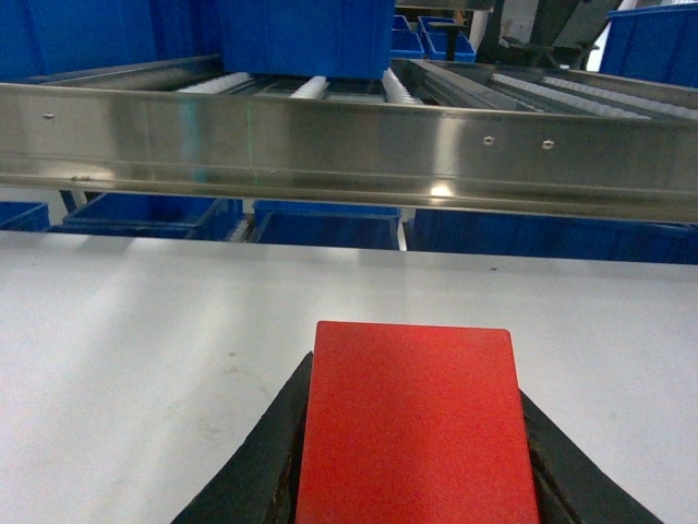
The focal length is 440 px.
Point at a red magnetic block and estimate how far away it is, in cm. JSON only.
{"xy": [416, 431], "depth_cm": 6.8}
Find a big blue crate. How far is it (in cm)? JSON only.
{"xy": [338, 38], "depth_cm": 81.8}
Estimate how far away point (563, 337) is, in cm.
43.8
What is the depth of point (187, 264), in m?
0.498
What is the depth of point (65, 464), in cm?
30.6
